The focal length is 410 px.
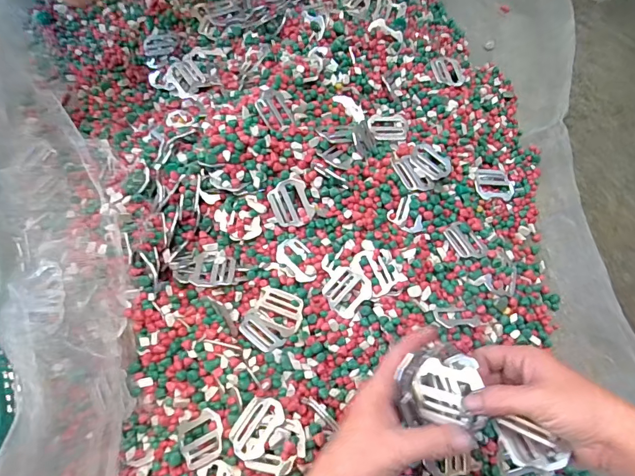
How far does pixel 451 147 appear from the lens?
563mm

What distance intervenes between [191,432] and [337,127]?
15.67 inches

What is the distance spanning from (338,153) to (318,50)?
0.177 m

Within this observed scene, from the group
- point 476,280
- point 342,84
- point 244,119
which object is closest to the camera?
point 476,280

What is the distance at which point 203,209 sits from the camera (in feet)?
1.722

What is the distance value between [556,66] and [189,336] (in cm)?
66.0

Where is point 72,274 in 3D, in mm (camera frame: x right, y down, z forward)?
(-278, 42, 500)

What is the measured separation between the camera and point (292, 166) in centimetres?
51.2

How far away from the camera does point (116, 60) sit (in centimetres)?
69.2

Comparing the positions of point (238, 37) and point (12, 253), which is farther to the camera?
point (238, 37)

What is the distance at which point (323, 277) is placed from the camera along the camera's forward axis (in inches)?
19.45

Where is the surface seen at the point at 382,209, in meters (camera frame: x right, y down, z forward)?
(0.081, -0.035, 0.500)

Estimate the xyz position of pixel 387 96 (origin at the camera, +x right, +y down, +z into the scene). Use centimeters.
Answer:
(10.5, -21.1, 60.2)

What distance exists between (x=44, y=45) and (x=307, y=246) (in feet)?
1.884

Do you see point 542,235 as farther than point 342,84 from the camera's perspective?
No

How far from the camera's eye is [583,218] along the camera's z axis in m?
0.530

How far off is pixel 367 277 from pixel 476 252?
0.461ft

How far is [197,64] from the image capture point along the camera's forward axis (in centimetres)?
65.5

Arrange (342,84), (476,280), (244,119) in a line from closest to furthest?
(476,280), (244,119), (342,84)

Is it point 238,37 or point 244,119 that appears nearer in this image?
point 244,119

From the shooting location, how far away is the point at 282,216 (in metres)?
0.507

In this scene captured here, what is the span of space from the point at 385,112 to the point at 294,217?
227 millimetres

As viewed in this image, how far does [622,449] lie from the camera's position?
0.251 m
